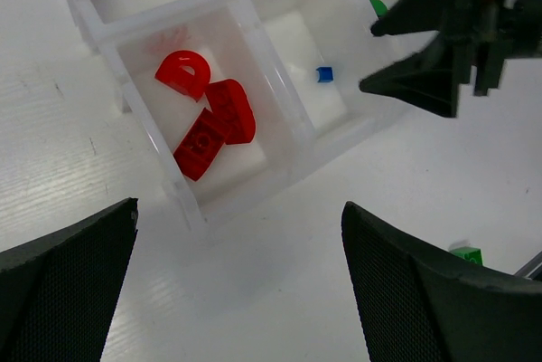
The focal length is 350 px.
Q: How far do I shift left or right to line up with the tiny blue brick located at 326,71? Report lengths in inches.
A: Around 3.5 inches to the right.
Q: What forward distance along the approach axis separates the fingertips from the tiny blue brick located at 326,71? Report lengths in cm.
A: 25.9 centimetres along the approach axis.
